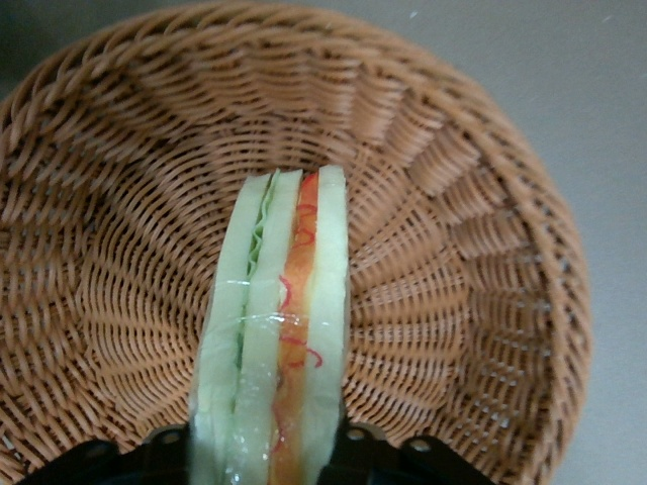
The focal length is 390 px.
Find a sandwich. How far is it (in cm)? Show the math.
Position in the image: (275, 333)
Edges: (205, 320), (347, 332)
Apparent span = √((347 − 205)² + (332 − 320)²) = 143 px
Actual span ≈ 4.8 cm
Depth = focal length × actual span / apparent span = 390 × 4.8 / 143 = 13.1 cm
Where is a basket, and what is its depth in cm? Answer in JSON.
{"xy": [455, 232], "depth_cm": 19.7}
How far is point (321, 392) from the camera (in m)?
0.121
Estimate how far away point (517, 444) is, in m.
0.187
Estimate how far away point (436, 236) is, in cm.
20.2
